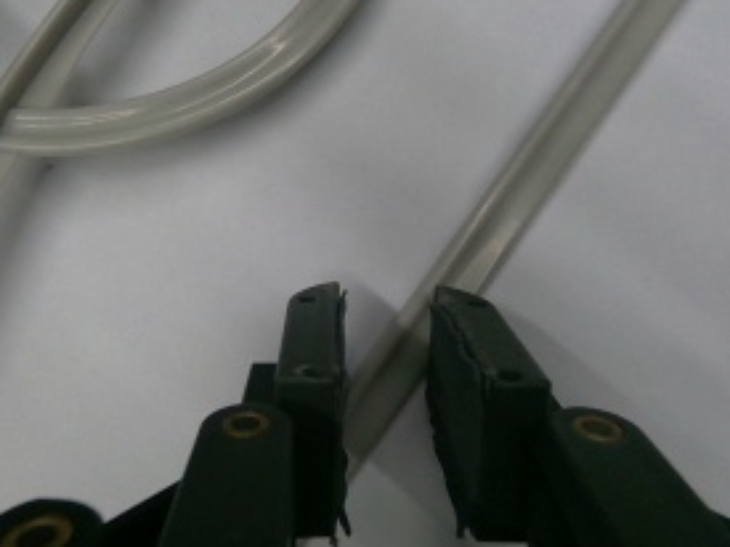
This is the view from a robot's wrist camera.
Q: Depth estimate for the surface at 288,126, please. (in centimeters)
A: 12.2
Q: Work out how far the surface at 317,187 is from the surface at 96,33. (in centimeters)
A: 6.4
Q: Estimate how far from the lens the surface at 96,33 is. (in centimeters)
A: 13.0
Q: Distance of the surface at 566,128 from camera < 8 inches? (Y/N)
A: Y
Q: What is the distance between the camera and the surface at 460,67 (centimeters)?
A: 12.6
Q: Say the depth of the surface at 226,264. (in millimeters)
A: 116
